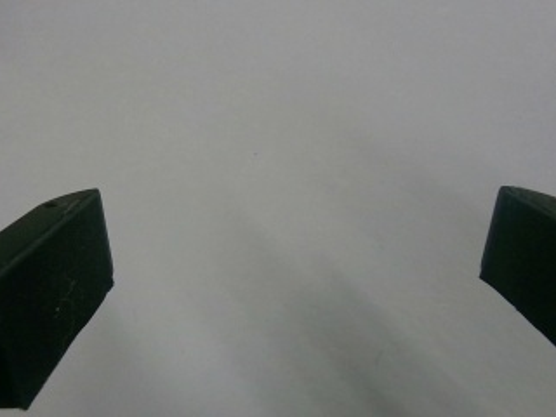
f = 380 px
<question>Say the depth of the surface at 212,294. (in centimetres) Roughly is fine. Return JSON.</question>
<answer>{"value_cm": 15}</answer>
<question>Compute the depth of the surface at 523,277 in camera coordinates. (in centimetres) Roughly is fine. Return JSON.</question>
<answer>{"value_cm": 8}</answer>
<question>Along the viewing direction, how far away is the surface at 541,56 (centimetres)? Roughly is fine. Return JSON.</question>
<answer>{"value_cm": 21}</answer>
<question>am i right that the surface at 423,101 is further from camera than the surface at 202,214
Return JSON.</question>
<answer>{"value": true}</answer>
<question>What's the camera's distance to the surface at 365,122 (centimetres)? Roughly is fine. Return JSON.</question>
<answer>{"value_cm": 19}</answer>
